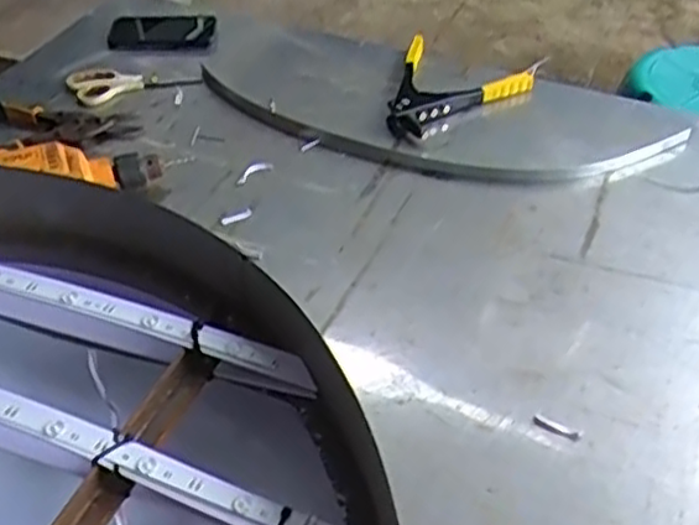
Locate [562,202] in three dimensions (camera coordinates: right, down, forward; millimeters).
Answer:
(284, -80, 1041)

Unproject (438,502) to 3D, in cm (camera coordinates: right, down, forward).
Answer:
(7.6, 20.5, 67.4)

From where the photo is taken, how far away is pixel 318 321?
866 millimetres

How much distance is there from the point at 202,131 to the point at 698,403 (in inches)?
29.30

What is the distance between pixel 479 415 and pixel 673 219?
41.4cm

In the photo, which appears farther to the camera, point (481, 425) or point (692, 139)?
point (692, 139)

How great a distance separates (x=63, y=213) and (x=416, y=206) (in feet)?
1.369

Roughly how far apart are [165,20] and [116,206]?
0.670 metres

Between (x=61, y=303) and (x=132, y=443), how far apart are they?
16.6 centimetres

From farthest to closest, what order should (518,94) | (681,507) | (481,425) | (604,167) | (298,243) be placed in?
(518,94) → (604,167) → (298,243) → (481,425) → (681,507)

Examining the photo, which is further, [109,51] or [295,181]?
[109,51]

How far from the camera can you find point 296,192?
1.027 meters

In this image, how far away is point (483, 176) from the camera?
103.7 cm

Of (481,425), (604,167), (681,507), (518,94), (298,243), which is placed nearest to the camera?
(681,507)

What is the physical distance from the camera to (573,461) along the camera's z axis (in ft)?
2.362

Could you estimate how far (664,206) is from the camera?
1006 mm

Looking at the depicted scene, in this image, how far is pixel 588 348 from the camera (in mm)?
812

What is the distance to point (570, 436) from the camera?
737 mm

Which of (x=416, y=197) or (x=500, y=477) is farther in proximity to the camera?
(x=416, y=197)

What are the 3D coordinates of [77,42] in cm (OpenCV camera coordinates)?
(-44.4, -35.9, 131.6)

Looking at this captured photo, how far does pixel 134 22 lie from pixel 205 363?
85.8 centimetres

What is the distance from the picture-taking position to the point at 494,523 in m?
0.659

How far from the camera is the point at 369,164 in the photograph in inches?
42.19
